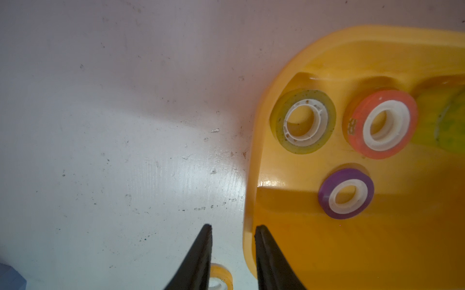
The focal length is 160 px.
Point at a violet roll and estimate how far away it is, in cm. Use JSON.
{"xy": [322, 196], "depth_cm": 16.6}
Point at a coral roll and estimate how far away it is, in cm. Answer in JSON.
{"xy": [355, 125], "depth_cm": 13.4}
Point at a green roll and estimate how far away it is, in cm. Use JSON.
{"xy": [277, 122], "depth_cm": 13.1}
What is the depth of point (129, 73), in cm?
13.0
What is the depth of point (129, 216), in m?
0.17
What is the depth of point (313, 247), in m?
0.15
